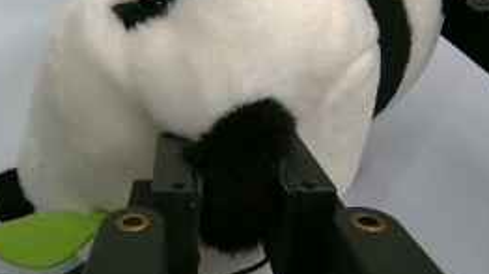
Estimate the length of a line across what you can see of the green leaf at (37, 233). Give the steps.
Real span ≈ 1.8 cm
Endpoints: (37, 213), (39, 267)
Span in the image = √((39 − 37)² + (267 − 213)²) = 54 px
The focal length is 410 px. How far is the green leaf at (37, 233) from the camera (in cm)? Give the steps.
Distance from the camera = focal length × real span / span in the image = 410 × 1.8 / 54 = 13.7 cm
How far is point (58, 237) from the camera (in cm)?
12.9
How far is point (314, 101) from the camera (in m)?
0.10
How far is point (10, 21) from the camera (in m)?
0.24
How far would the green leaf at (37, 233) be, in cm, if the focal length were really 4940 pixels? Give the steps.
Distance from the camera = focal length × real span / span in the image = 4940 × 1.8 / 54 = 164.7 cm
